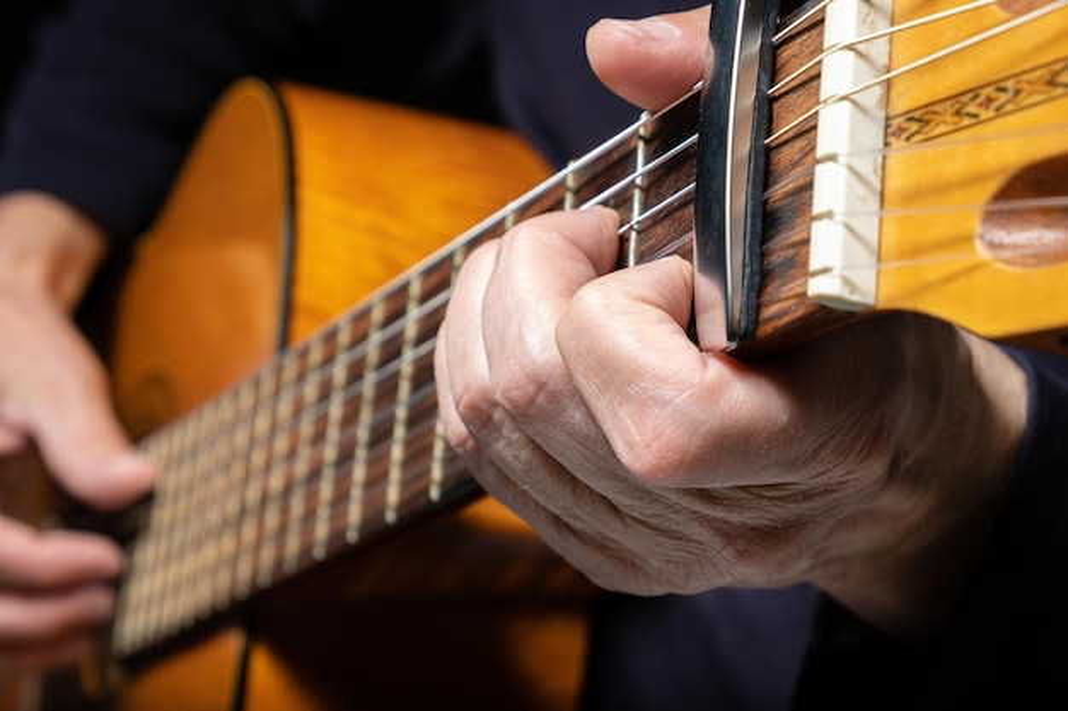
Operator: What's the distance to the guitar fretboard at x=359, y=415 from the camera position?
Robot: I'd estimate 0.70 meters.
